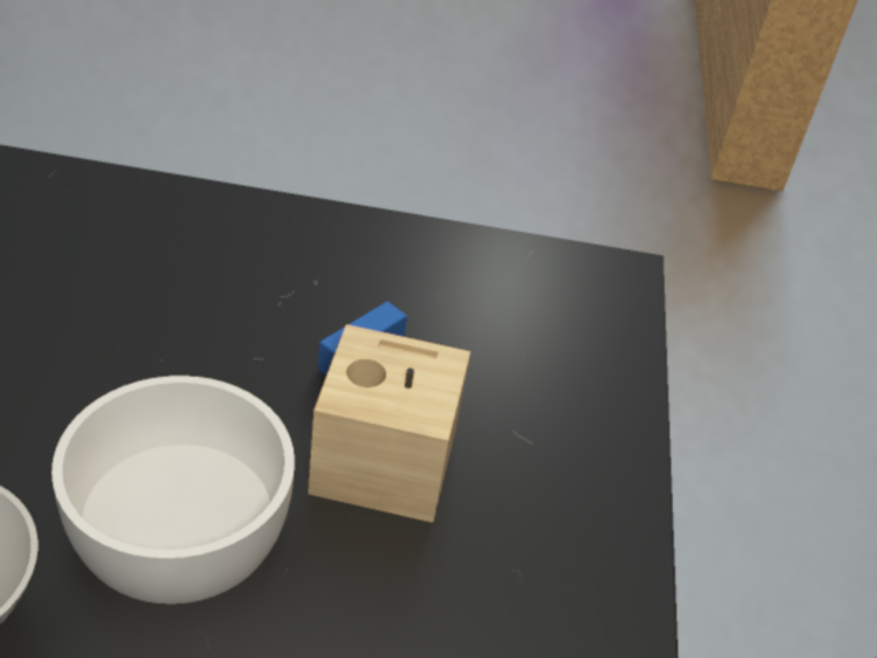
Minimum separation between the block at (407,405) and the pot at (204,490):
1.2 cm
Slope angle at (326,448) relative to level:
90°
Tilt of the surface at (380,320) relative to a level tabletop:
1°
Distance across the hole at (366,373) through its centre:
2.2 cm
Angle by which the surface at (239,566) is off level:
82°
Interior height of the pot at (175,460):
4.6 cm
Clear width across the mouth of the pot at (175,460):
11.4 cm
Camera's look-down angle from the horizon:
43°
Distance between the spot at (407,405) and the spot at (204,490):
12.7 cm
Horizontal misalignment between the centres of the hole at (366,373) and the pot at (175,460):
11.1 cm
